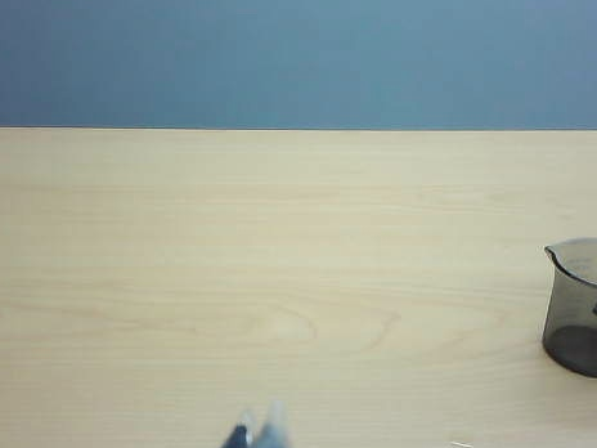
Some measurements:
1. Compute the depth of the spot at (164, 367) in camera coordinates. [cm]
about 34.6 centimetres
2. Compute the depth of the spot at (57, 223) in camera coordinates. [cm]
about 51.0 centimetres
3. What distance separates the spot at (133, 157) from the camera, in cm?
about 64.5 centimetres
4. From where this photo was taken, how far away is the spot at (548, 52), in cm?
about 66.3 centimetres
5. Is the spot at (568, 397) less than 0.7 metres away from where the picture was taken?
yes
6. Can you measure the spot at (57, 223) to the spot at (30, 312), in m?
about 0.130 metres
